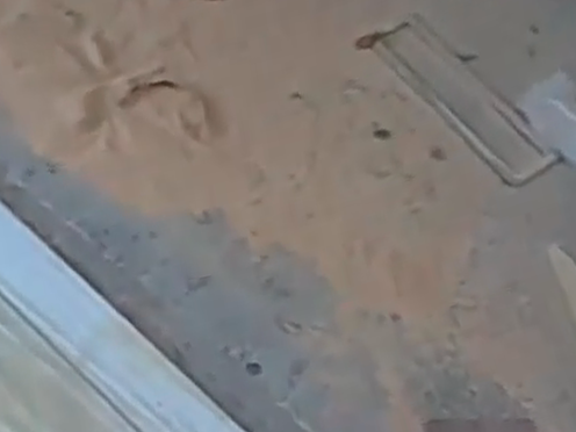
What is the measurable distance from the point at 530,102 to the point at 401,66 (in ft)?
1.019

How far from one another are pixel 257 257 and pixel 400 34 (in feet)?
2.452

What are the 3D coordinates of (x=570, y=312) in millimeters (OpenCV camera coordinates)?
(596, 208, 1871)

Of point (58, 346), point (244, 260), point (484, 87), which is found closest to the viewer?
point (58, 346)

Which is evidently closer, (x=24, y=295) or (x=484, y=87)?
(x=24, y=295)

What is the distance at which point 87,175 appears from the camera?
70.39 inches

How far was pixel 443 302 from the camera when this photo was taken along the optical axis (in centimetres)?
172.5

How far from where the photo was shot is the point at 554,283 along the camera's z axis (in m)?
1.900

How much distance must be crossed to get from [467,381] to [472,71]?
0.816m

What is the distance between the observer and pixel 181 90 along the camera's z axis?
1.937m

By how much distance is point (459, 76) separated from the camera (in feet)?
6.935

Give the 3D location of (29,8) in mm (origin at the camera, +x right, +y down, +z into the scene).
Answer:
(-622, -499, 2020)

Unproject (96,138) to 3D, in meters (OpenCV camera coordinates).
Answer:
(-0.419, -0.169, 1.840)

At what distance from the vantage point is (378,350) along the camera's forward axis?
1668 millimetres

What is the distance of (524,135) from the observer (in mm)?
2047

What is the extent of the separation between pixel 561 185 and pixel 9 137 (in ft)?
4.008

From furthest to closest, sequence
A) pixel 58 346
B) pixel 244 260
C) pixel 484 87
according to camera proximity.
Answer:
pixel 484 87 → pixel 244 260 → pixel 58 346

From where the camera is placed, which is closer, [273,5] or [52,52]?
[52,52]

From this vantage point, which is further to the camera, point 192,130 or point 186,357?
point 192,130

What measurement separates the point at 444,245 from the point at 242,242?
0.443 metres

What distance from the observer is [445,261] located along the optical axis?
72.25 inches

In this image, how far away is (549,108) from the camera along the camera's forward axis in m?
2.061

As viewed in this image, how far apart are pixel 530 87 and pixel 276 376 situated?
96.1 centimetres
